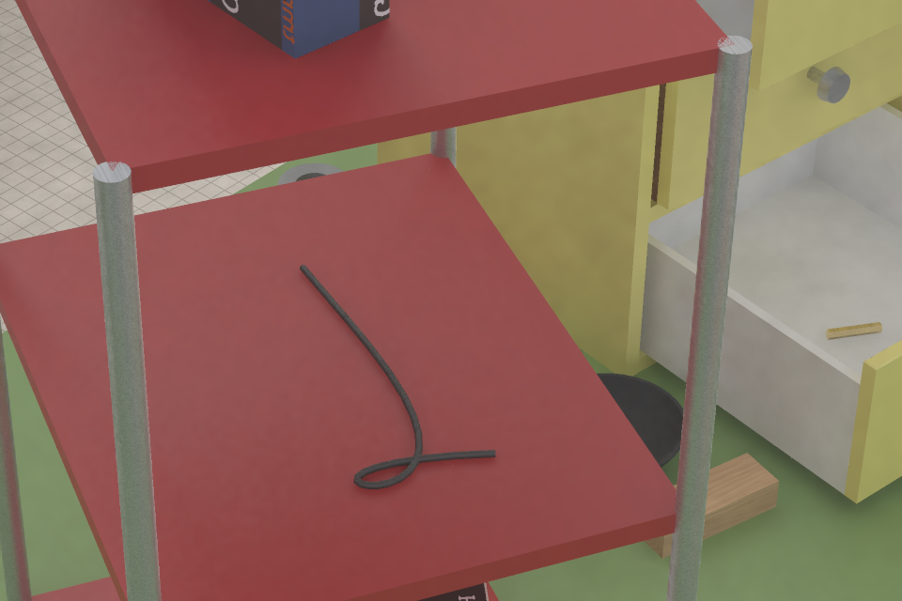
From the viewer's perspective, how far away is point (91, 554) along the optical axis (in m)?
1.851

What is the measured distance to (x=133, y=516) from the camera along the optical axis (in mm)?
1274

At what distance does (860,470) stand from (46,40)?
82.1cm

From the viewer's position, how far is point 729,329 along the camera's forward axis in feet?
6.306

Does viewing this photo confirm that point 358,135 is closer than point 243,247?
Yes

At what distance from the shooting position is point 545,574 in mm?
1842

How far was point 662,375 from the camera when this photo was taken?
2.019 meters

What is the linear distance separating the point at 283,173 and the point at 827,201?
0.455 m

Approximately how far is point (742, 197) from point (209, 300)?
27.48 inches

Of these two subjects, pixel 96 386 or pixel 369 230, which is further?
pixel 369 230

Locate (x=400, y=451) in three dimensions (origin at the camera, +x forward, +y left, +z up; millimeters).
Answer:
(1469, 28, -84)

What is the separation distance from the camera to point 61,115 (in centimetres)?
359.6

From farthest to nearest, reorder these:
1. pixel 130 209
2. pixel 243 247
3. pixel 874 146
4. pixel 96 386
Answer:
pixel 874 146, pixel 243 247, pixel 96 386, pixel 130 209

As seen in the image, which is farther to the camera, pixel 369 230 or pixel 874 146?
pixel 874 146

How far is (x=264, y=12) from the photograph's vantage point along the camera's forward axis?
1.239m

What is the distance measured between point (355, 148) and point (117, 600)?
0.587 m

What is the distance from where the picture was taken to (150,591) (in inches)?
51.44

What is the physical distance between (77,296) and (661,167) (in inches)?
20.05

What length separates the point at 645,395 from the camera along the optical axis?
77.52 inches

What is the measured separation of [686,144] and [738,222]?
0.268m

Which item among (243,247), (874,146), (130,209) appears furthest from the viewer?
(874,146)

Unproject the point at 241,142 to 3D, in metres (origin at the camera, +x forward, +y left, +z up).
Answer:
(1.180, 0.094, 0.071)

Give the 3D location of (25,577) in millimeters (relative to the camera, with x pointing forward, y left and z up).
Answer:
(1776, 286, -187)
